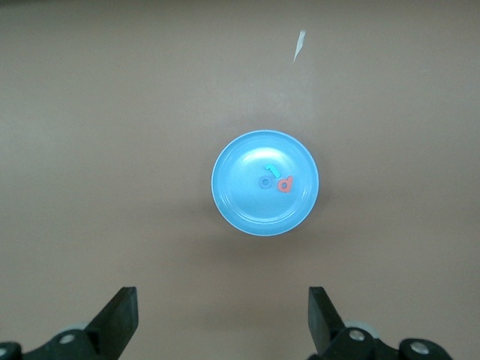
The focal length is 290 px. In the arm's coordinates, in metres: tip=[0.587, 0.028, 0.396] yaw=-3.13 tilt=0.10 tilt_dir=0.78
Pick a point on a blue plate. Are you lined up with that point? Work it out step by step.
Blue plate: pixel (265, 180)
Going straight down, the gripper lands at: (252, 182)
Gap right in the image: about 0.026 m
Gap up in the image: about 0.005 m
Image right, in the arm's axes = (cos(yaw), sin(yaw)) = (cos(-3.13), sin(-3.13)) = (-1.000, -0.012)
Image up, in the arm's axes = (-sin(yaw), cos(yaw)) = (0.012, -1.000)
Move = gap right * image right + gap up * image up = 0.026 * (-1.000, -0.012) + 0.005 * (0.012, -1.000) = (-0.026, -0.005) m
Target = tip + move = (0.587, 0.028) + (-0.026, -0.005) = (0.561, 0.023) m
Distance to move = sqrt((-0.026)^2 + (-0.005)^2) = 0.026 m
Lined up (within 0.02 m)? 0.026 >= 0.02, so no
